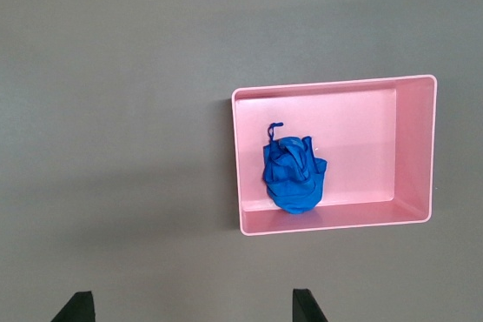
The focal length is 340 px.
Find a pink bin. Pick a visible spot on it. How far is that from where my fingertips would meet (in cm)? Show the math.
Where the fingertips would meet: at (193, 296), depth ≈ 16.4 cm
Pink bin: at (371, 126), depth ≈ 62.4 cm
Ahead = object depth - fingertip depth = 62.4 - 16.4 = 46.0 cm
Right of the fingertips ≈ 30.1 cm
Down from the fingertips ≈ -14.7 cm
Straight-line distance = sqrt(ahead^2 + right^2 + down^2) = sqrt(46.0^2 + 30.1^2 + (-14.7)^2) = 56.9 cm
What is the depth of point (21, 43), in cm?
59.6
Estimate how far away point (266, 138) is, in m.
0.630
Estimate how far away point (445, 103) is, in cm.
61.4
